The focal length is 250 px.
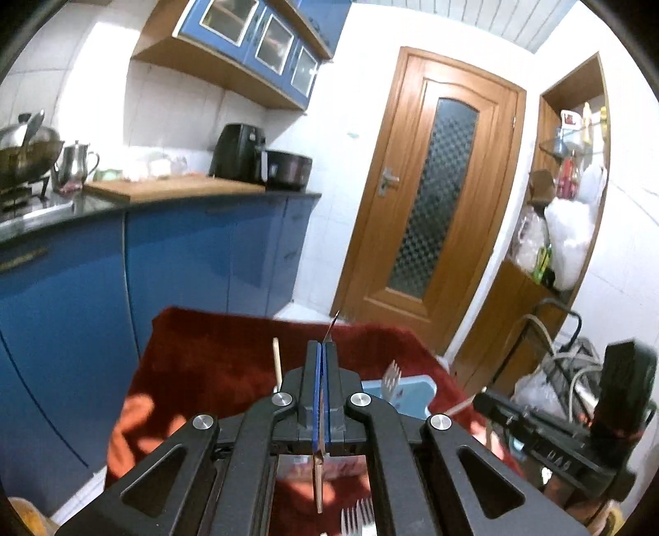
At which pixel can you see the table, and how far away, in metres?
(213, 353), 0.382 metres

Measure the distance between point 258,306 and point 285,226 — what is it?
1.448ft

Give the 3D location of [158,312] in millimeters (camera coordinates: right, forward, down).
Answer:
(-492, 640, 89)

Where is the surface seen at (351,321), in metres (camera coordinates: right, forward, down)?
(0.189, 1.738, 0.273)

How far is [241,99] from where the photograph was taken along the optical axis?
116.9cm

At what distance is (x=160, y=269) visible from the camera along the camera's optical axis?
60.4 cm

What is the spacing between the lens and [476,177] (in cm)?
120.8

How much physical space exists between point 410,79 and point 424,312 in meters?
1.505

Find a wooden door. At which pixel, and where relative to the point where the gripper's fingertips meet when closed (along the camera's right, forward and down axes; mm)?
(428, 206), offset (614, 1239, -480)

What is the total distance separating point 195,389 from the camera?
12.04 inches

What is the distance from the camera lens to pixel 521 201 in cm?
109.5

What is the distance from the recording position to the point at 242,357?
1.294ft

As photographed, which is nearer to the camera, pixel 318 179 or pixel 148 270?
pixel 148 270

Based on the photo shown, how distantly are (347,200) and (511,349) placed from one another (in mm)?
1234

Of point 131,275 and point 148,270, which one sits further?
point 148,270

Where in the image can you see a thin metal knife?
(332, 325)

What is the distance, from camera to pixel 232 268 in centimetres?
97.4

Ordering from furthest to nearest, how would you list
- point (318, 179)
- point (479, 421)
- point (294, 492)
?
point (318, 179) → point (479, 421) → point (294, 492)

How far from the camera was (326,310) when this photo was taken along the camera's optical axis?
178.9 centimetres

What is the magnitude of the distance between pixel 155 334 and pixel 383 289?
1.412 m
